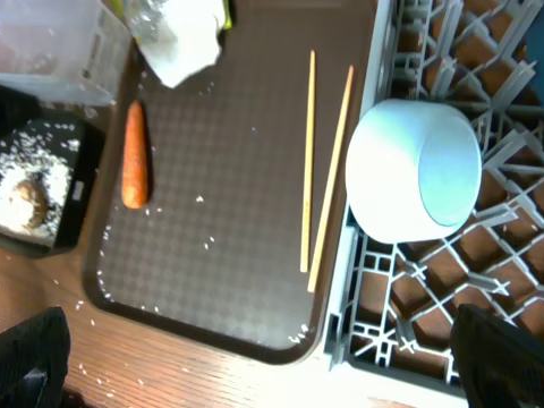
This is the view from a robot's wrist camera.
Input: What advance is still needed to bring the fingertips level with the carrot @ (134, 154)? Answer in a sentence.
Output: The forward distance from the fingertips along the gripper's pointing direction to the carrot @ (134, 154) is 34.8cm.
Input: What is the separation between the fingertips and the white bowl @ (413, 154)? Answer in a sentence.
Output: The distance from the fingertips to the white bowl @ (413, 154) is 19.3cm.
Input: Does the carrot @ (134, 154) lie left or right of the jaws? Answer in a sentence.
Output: The side of the gripper that the carrot @ (134, 154) is on is the left.
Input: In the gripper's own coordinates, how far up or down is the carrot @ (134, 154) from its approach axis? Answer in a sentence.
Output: The up/down move of the end effector in its own frame that lines it up with the carrot @ (134, 154) is 5.9cm down.
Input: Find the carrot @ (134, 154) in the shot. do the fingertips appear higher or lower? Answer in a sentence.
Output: The fingertips are lower in the shot.
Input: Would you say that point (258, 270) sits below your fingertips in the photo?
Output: No.
